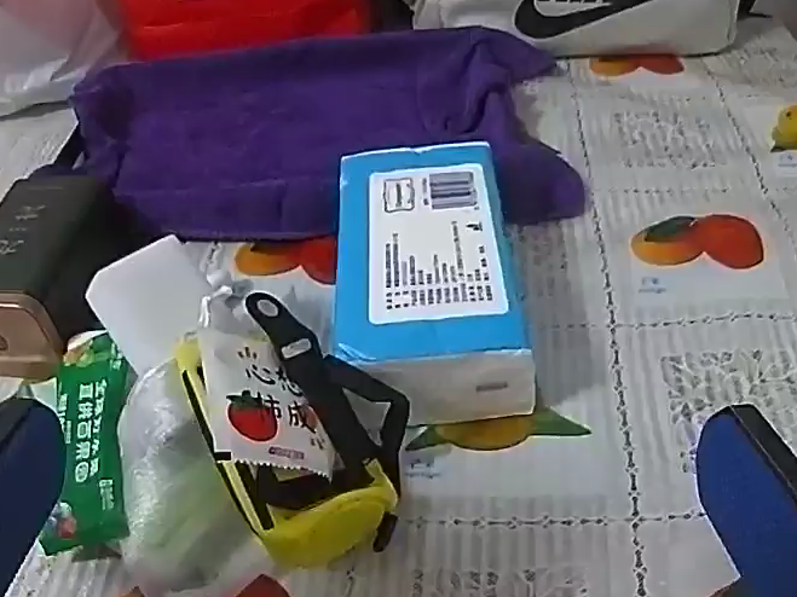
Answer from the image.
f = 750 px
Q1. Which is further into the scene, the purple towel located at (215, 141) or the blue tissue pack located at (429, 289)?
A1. the purple towel

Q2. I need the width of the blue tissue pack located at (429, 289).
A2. around 9 centimetres

